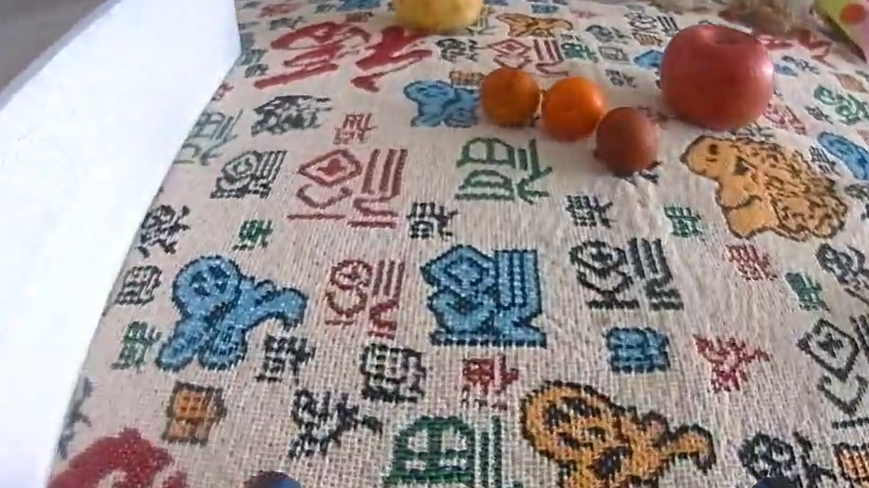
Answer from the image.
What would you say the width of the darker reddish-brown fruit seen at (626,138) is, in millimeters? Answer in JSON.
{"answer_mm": 30}

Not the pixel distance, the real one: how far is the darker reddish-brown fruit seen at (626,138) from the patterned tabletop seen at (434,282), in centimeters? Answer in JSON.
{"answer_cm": 11}

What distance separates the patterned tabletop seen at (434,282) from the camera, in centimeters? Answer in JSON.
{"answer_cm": 21}

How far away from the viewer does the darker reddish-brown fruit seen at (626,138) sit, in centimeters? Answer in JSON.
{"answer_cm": 25}

